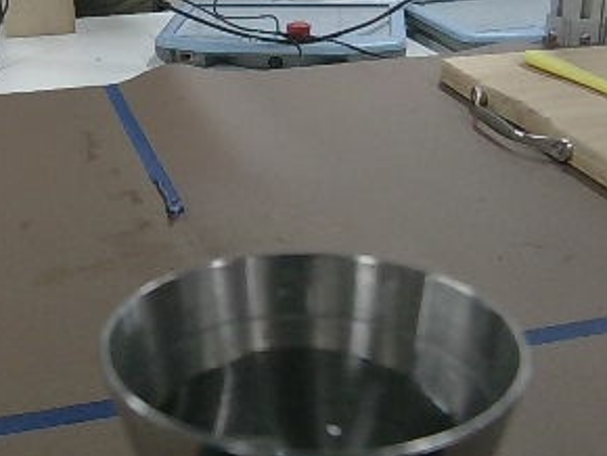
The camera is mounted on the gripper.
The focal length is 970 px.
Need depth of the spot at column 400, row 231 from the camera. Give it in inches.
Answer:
Maybe 19.4 inches.
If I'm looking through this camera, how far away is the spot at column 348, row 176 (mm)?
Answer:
Looks like 556 millimeters.
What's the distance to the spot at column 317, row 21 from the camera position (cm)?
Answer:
Close to 121.4 centimeters.
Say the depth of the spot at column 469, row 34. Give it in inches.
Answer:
Depth: 45.6 inches.
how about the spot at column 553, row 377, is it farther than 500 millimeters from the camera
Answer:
no
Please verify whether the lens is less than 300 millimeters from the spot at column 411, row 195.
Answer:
no
